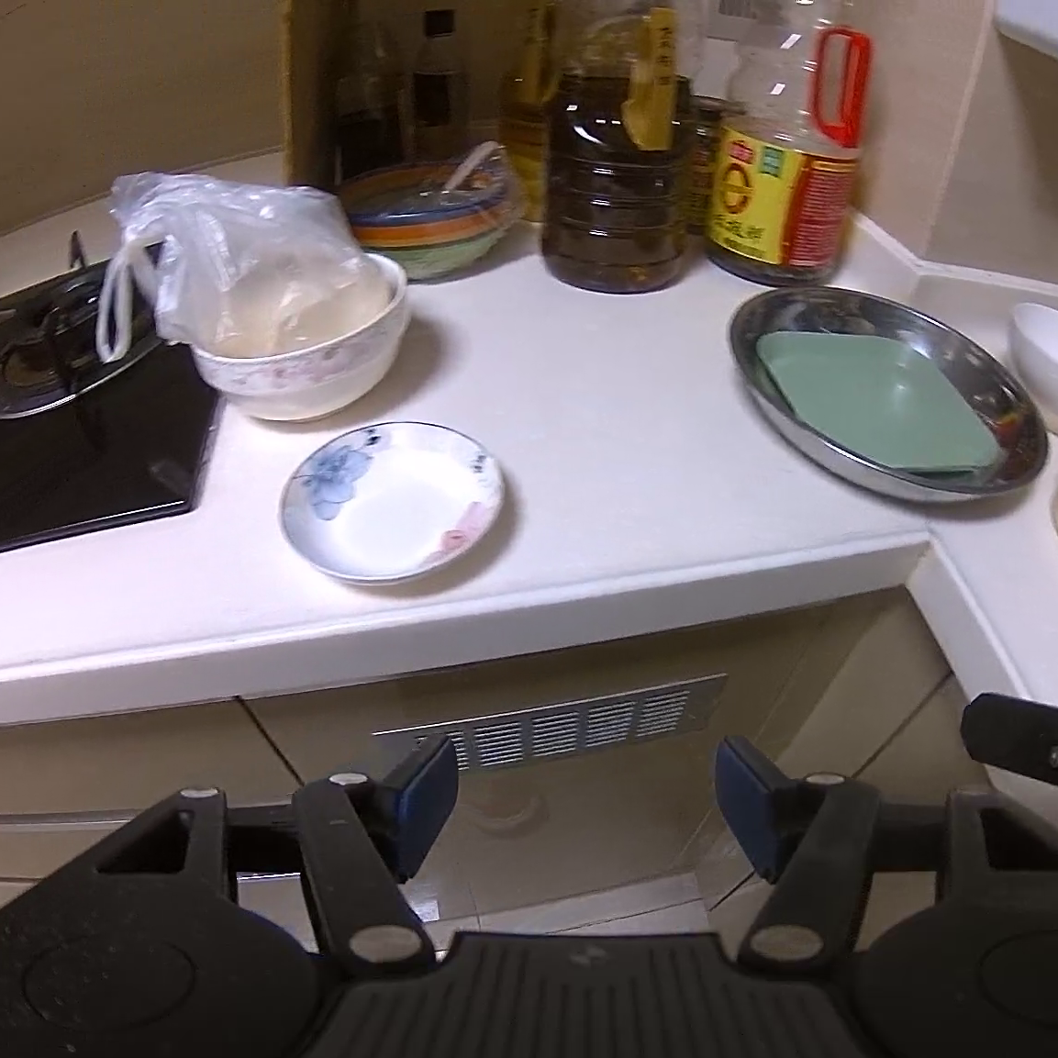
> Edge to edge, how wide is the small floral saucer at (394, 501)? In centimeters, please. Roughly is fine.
11 cm
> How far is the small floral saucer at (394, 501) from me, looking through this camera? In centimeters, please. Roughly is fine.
32 cm
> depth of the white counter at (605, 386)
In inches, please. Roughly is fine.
16 in
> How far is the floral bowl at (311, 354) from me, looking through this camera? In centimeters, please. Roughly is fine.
31 cm
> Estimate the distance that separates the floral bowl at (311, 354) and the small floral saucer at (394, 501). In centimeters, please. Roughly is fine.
9 cm
